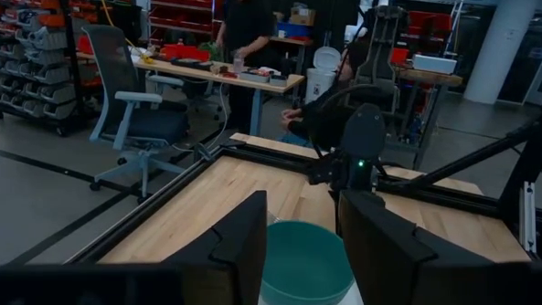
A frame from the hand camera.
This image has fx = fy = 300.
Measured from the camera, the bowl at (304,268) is forty-five centimetres away.
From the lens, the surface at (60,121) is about three hundred centimetres away.
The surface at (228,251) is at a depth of six centimetres.
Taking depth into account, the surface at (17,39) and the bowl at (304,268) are three hundred fifty-five centimetres apart.
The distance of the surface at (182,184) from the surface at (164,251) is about twenty-one centimetres.
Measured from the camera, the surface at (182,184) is sixty-eight centimetres away.
